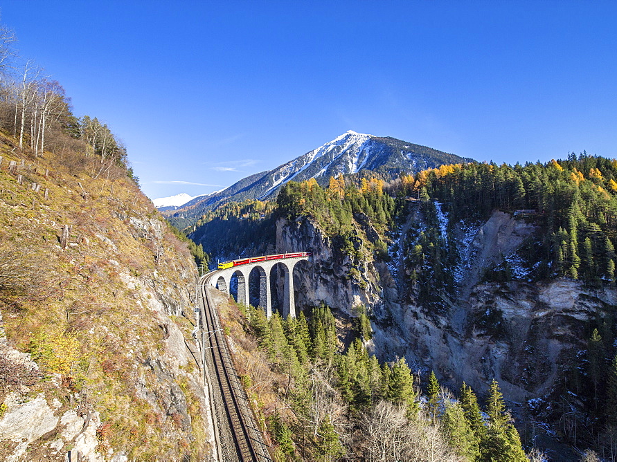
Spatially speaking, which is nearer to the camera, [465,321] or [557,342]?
[557,342]

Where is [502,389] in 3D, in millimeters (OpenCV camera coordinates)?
(34939, 28712, 50472)

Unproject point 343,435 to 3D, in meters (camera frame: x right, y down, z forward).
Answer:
(3.18, 18.89, 25.59)

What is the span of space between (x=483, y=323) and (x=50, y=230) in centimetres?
6828

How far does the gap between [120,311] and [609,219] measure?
79.3 metres

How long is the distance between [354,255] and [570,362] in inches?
1667

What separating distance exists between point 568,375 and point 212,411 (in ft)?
183

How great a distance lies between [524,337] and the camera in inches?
2051

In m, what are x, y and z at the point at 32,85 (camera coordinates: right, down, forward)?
(-28.87, -15.23, 28.64)

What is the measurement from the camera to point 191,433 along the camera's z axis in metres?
16.2

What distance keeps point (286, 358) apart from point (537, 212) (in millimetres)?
66440

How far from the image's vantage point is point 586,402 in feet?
140

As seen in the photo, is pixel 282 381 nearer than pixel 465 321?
Yes

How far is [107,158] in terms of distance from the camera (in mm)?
43903

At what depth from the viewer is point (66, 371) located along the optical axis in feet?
38.7

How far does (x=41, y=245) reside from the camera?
52.5 feet

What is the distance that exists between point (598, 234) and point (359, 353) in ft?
159

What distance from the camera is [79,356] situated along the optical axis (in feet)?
42.1

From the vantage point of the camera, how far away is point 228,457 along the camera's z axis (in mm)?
17710

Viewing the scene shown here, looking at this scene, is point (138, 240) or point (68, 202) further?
point (138, 240)

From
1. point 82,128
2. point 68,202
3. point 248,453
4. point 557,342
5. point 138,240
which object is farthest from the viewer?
point 557,342

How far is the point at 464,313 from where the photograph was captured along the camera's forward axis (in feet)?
202

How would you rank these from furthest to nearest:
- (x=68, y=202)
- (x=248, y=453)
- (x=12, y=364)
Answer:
(x=68, y=202) > (x=248, y=453) > (x=12, y=364)
